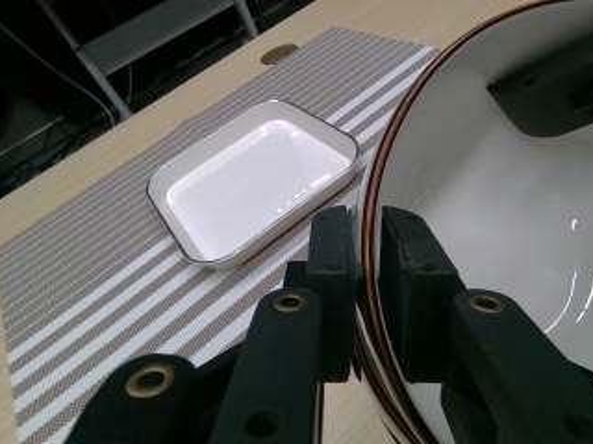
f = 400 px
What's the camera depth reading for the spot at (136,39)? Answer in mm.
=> 1831 millimetres
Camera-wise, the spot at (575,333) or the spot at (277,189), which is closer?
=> The spot at (575,333)
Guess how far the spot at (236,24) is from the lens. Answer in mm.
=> 2306 millimetres
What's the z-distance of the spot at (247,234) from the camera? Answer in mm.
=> 303 millimetres
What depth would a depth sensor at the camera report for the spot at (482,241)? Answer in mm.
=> 135 millimetres
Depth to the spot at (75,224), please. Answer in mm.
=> 394 millimetres
